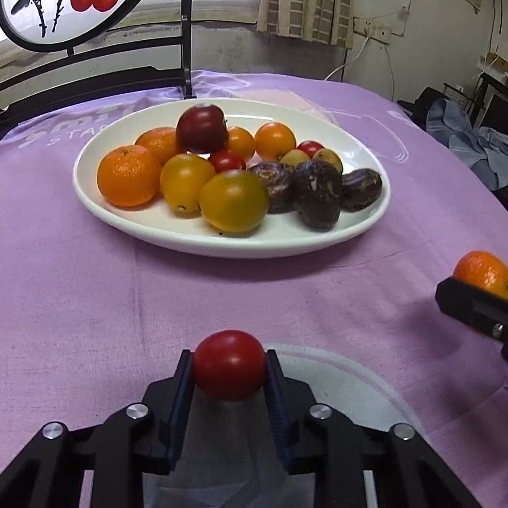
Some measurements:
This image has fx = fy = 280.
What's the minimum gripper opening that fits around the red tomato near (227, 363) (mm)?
29mm

